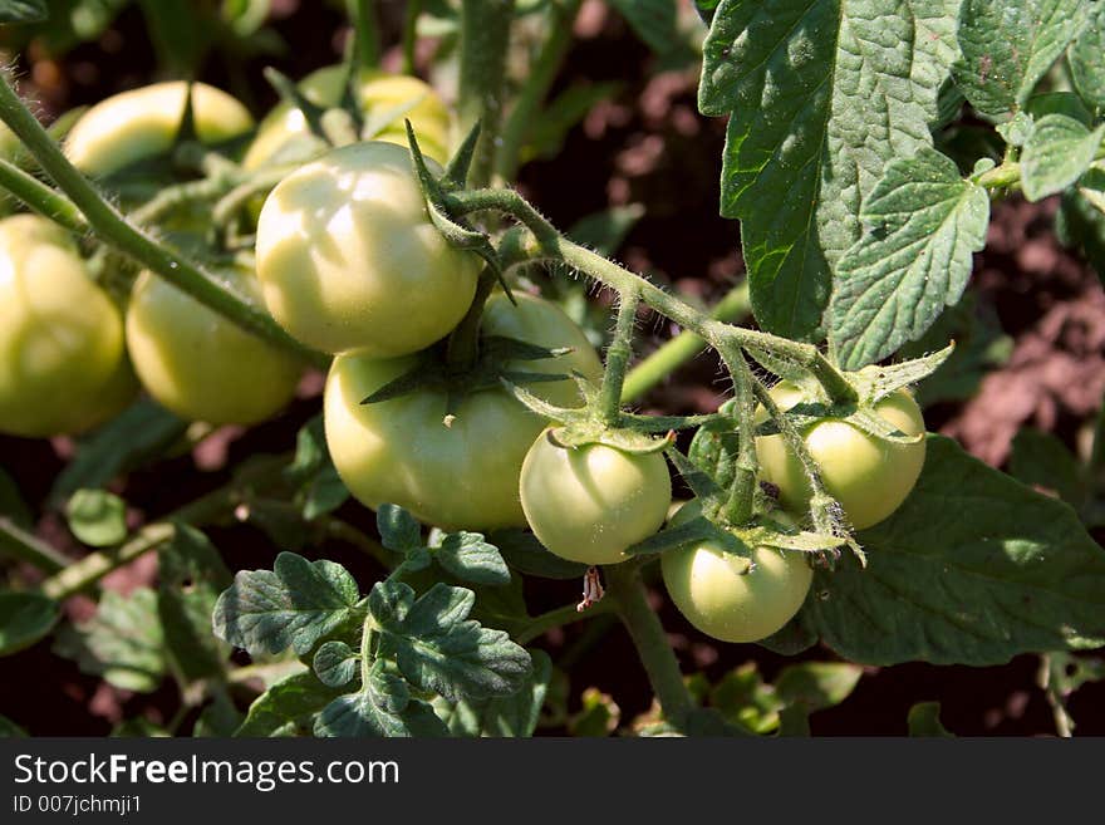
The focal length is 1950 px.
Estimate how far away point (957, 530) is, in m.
0.470
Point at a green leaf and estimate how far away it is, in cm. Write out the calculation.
Pixel: (907, 256)
Endpoints: (849, 367), (954, 166)
Span in the image = √((954 - 849)² + (367 - 166)²) = 227 px
Physical span ≈ 4.8 cm
Distance = focal length × physical span / span in the image = 1950 × 4.8 / 227 = 41.2 cm
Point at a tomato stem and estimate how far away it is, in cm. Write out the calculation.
Pixel: (649, 639)
Endpoints: (615, 564), (683, 725)
Span in the image = √((683 - 615)² + (725 - 564)²) = 175 px
Physical span ≈ 4.2 cm
Distance = focal length × physical span / span in the image = 1950 × 4.2 / 175 = 46.8 cm
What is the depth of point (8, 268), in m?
0.509
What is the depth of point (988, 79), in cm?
41.6
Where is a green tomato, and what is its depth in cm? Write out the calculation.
Pixel: (455, 450)
Endpoints: (344, 480), (593, 352)
Span in the image = √((593 - 344)² + (480 - 352)²) = 280 px
Physical span ≈ 6.5 cm
Distance = focal length × physical span / span in the image = 1950 × 6.5 / 280 = 45.3 cm
